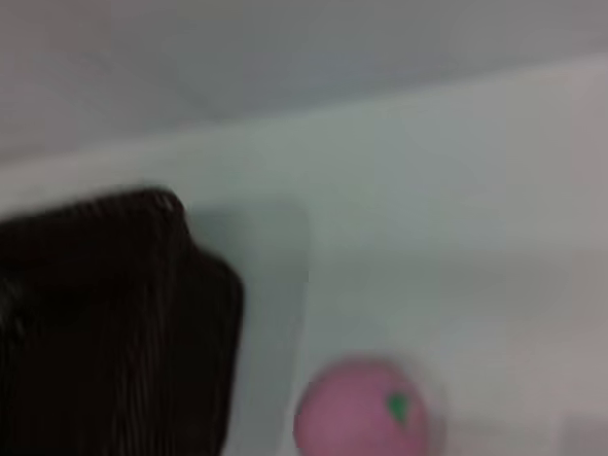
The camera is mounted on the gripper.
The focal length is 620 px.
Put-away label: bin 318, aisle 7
Prompt: What distance separates point (157, 140) from the camera? A rough figure will do. Reply in plain English.
Response: It's roughly 0.65 meters from the lens.

Prompt: Tell me how far into the scene the basket located at (93, 326) sits, measured from the camera. A rough figure will do. Reply in plain English.
Response: Looks like 0.56 meters.

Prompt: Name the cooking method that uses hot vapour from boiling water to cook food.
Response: Steaming

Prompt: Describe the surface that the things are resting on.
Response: They are on a plain, pale, whitish surface.

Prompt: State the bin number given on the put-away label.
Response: Bin 318

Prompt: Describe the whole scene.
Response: A dark, ribbed container that looks like a basket is partly in view on the left. A round pink object with a small green patch, resembling a peach, sits near the bottom on a pale surface. The picture is blurry, and a grey area runs across the top.

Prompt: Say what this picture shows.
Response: It is a blurry close view of a round pink object with a green patch near a dark, ribbed container on a pale surface.

Prompt: Point (246, 159) is it farther from camera than point (568, 328)? Return a boolean.
Response: True

Prompt: What's the range from the camera to point (560, 289)? A rough figure will do. Reply in plain English.
Response: Roughly 0.37 meters from the viewpoint.

